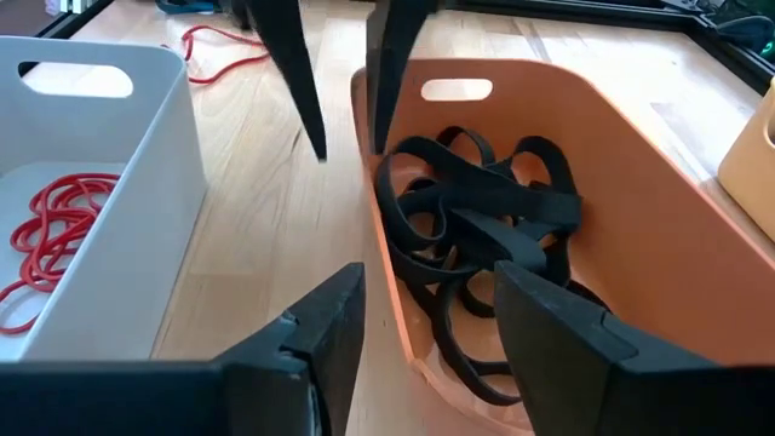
[request] Counting pixel columns from the left edge, does the orange basket at (x=666, y=259) come before the middle column?
[reply] No.
[request] Compared with the left side of the image, does the right side show less or more of the orange basket at (x=666, y=259)?
[reply] More.
